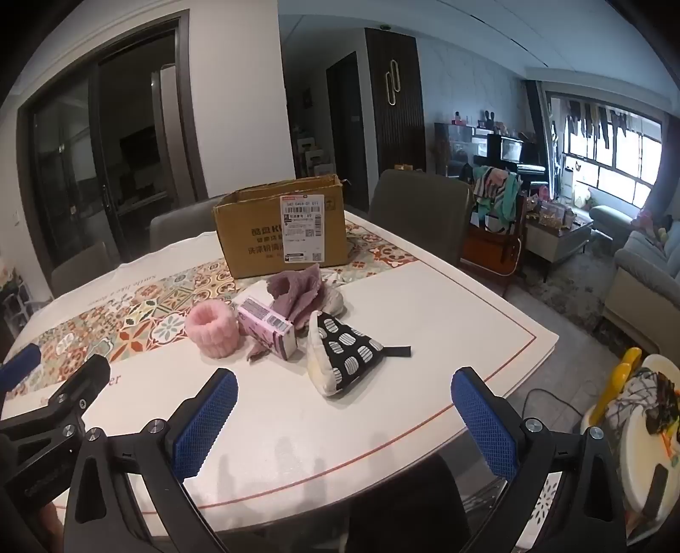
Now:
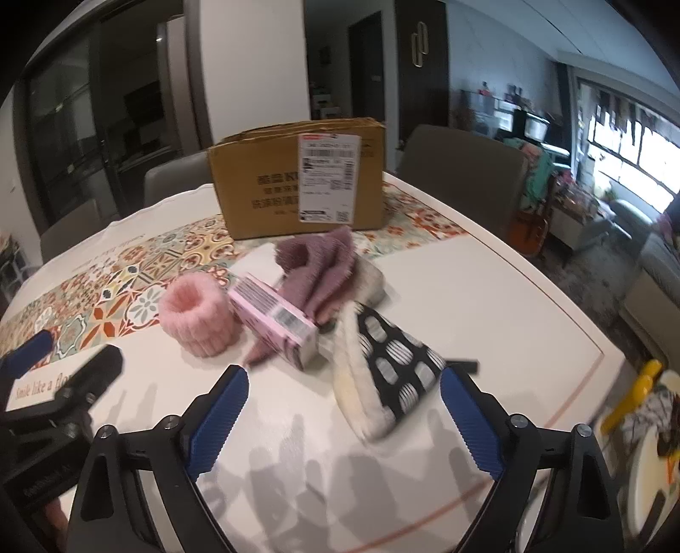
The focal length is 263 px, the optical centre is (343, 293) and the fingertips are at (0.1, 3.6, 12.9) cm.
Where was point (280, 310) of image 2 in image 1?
[270, 317]
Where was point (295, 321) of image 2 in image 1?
[280, 322]
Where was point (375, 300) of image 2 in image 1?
[338, 313]
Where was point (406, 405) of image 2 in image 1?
[350, 370]
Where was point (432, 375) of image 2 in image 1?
[371, 354]
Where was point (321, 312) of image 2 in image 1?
[298, 321]
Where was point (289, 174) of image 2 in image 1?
[275, 227]
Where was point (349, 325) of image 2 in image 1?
[312, 322]
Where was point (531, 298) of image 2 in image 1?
[465, 305]
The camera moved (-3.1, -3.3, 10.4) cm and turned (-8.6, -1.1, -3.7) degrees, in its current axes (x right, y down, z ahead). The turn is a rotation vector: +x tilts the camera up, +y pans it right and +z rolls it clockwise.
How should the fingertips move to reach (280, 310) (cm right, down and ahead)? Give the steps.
Match in image 1: (270, 317)
Lens distortion: small
Corrected for the turn = (270, 317) rotated by (8.6, 1.1, 3.7) degrees = (275, 273)
Shift in y = 273 - 310 = -37 px
Pixels from centre = 273 - 293 = -20 px
Depth = (focal length * move down - pixels from centre * move ahead) / shift = (263 * (-3.3) - (-20) * 10.4) / (-37) = (-867.9 - (-208)) / (-37) = -659.9 / (-37) = 17.8 cm
Right of the camera = (x - centre x) * depth / focal length = (280 - 343) * 17.8 / 263 = -4.3 cm
Down from the camera = (y - centre y) * depth / focal length = (310 - 293) * 17.8 / 263 = 1.2 cm
From the fingertips = (right, down, depth) - fingertips = (-4.3, 1.2, 17.8) - (0.1, 3.6, 12.9) = (-4.4, -2.4, 4.9) cm
If I closed now, would that point be between the fingertips? no
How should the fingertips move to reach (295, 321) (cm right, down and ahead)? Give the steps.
Match in image 1: (280, 322)
Lens distortion: small
Corrected for the turn = (280, 322) rotated by (8.6, 1.1, 3.7) degrees = (285, 278)
Shift in y = 278 - 321 = -43 px
Pixels from centre = 278 - 293 = -15 px
Depth = (focal length * move down - pixels from centre * move ahead) / shift = (263 * (-3.3) - (-15) * 10.4) / (-43) = (-867.9 - (-156)) / (-43) = -711.9 / (-43) = 16.6 cm
Right of the camera = (x - centre x) * depth / focal length = (295 - 343) * 16.6 / 263 = -3.0 cm
Down from the camera = (y - centre y) * depth / focal length = (321 - 293) * 16.6 / 263 = 1.8 cm
From the fingertips = (right, down, depth) - fingertips = (-3.0, 1.8, 16.6) - (0.1, 3.6, 12.9) = (-3.1, -1.8, 3.7) cm
If I closed now, would that point be between the fingertips? no
